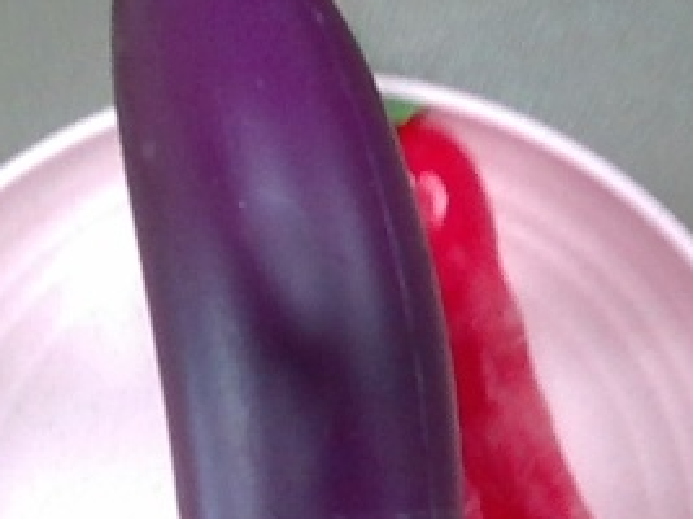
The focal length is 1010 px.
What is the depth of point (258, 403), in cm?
12.0
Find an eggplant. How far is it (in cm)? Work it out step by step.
Location: (289, 276)
Edges: (164, 399), (451, 366)
Size in pixels = √((451 − 164)² + (399 − 366)²) = 289 px
Physical size ≈ 3.7 cm
Depth = focal length × physical size / size in pixels = 1010 × 3.7 / 289 = 12.9 cm
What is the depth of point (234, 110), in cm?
12.2
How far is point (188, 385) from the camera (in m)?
0.125
